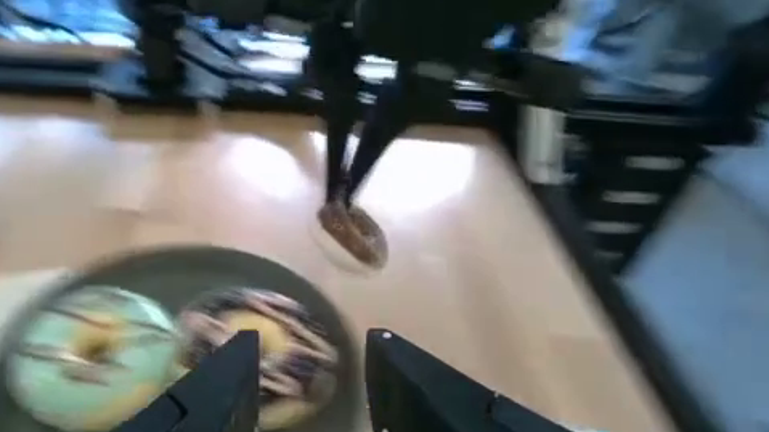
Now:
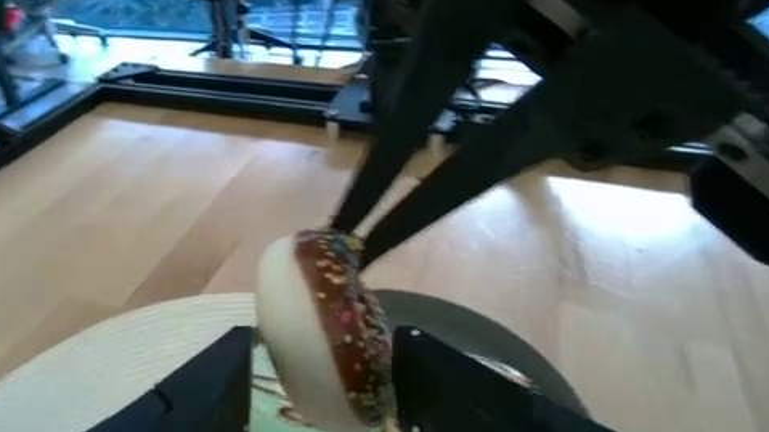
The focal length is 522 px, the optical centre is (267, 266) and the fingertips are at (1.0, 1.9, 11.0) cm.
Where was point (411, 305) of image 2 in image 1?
[196, 255]
